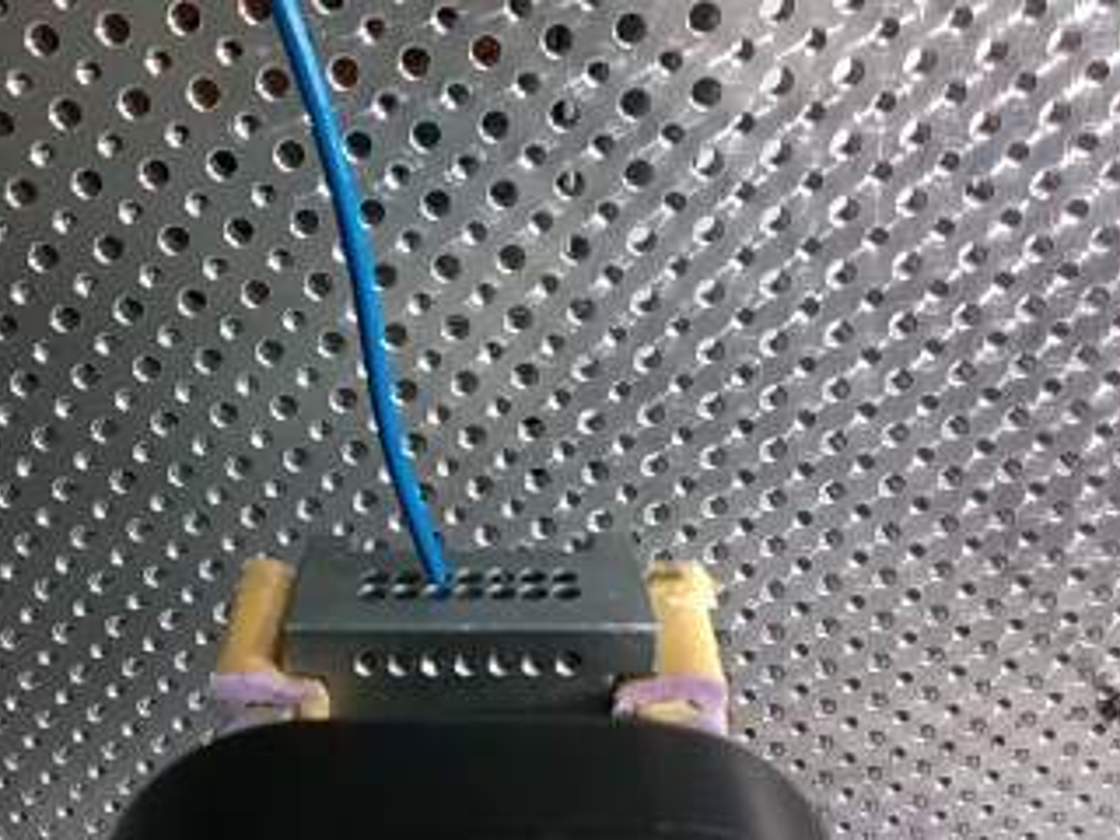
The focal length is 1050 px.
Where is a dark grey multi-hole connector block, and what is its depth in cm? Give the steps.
Location: (519, 638)
Edges: (284, 629), (655, 624)
Apparent span = √((655 - 284)² + (629 - 624)²) = 371 px
Real span ≈ 4.0 cm
Distance from the camera = focal length × real span / apparent span = 1050 × 4.0 / 371 = 11.3 cm
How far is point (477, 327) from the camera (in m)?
0.33
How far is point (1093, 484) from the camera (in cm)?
36.7
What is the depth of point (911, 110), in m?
0.30
